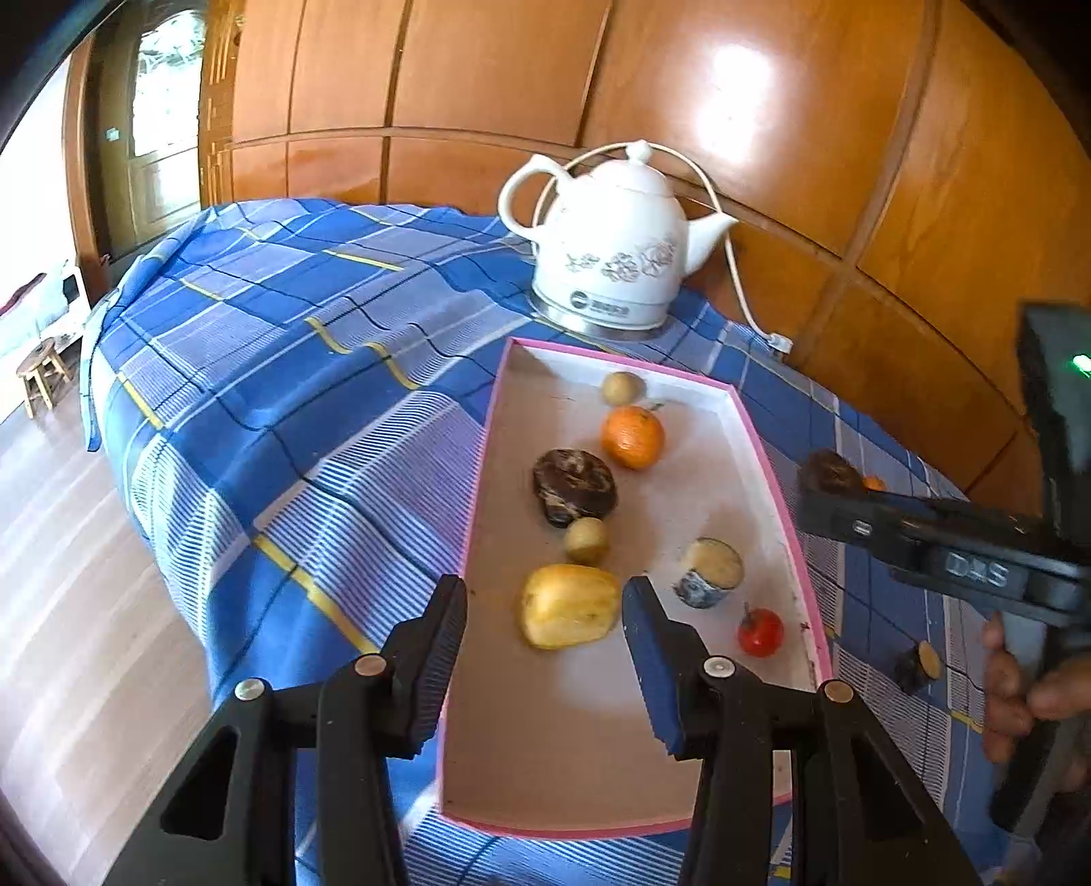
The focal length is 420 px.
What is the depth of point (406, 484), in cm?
21.8
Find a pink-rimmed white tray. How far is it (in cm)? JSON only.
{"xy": [707, 454], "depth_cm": 29.8}
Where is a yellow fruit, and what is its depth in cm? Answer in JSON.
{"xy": [570, 605], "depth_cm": 17.3}
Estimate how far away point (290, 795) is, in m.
0.050
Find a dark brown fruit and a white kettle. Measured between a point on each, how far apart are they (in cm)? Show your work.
Dark brown fruit: pixel (573, 486), depth: about 21.9 cm
White kettle: pixel (614, 246), depth: about 32.7 cm
Gap in the image plane: about 21.3 cm
Depth gap = 32.7 - 21.9 = 10.8 cm
Total distance = sqrt(gap in the image plane^2 + depth gap^2) = sqrt(21.3^2 + 10.8^2) = 23.9 cm
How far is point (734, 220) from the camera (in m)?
0.330
